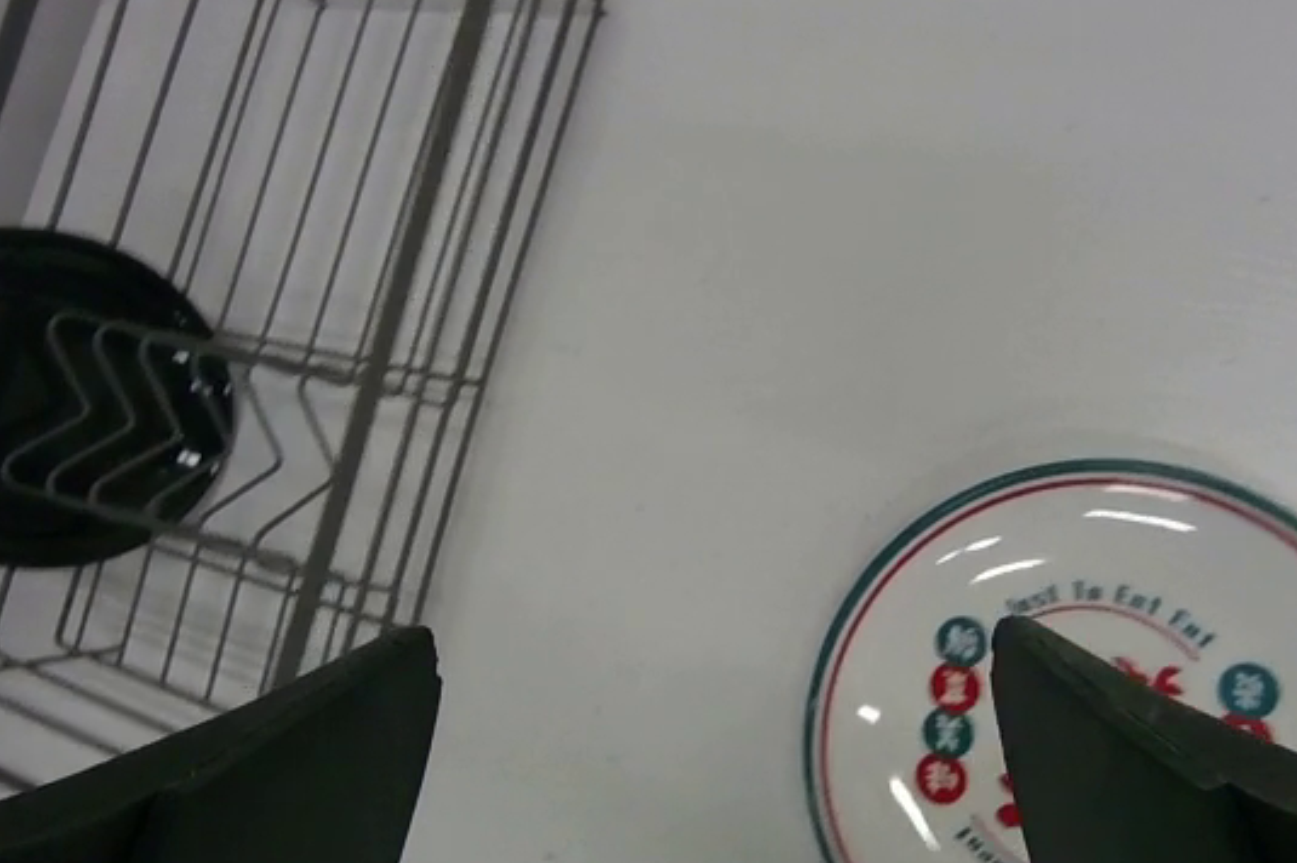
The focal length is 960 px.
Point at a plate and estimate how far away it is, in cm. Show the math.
Position in the image: (88, 415)
Endpoints: (100, 243), (100, 558)
Size in pixels = 558 - 243 = 315 px
True size ≈ 14.1 cm
Distance from the camera = focal length × true size / size in pixels = 960 × 14.1 / 315 = 43.0 cm
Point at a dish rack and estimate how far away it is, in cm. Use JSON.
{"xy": [313, 124], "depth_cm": 49.4}
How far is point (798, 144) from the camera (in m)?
0.40
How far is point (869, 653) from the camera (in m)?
0.35
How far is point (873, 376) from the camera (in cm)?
37.6
